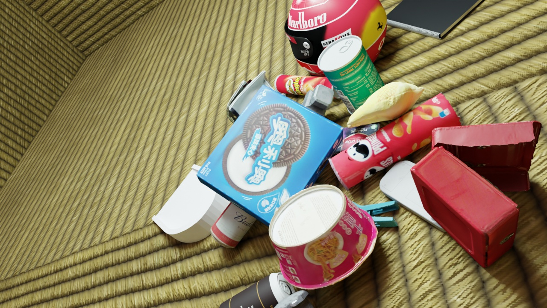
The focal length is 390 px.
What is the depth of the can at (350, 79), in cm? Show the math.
Opposite edges: (331, 42), (368, 97)
True size across the view ≈ 14.1 cm
Size in the image = sqrt((368 - 331)^2 + (97 - 42)^2) = 66 px
Depth = focal length * true size / size in the image = 390 * 14.1 / 66 = 83.3 cm
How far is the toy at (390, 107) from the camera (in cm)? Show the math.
Opposite edges: (349, 127), (412, 84)
True size across the view ≈ 14.7 cm
Size in the image = sqrt((412 - 349)^2 + (127 - 84)^2) = 76 px
Depth = focal length * true size / size in the image = 390 * 14.7 / 76 = 75.4 cm
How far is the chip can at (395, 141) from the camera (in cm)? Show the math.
Opposite edges: (336, 176), (452, 108)
True size across the view ≈ 24.8 cm
Size in the image = sqrt((452 - 336)^2 + (176 - 108)^2) = 134 px
Depth = focal length * true size / size in the image = 390 * 24.8 / 134 = 72.2 cm
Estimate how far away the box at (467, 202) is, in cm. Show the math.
Opposite edges: (483, 125), (483, 267)
True size across the view ≈ 18.8 cm
Size in the image = 267 - 125 = 142 px
Depth = focal length * true size / size in the image = 390 * 18.8 / 142 = 51.6 cm
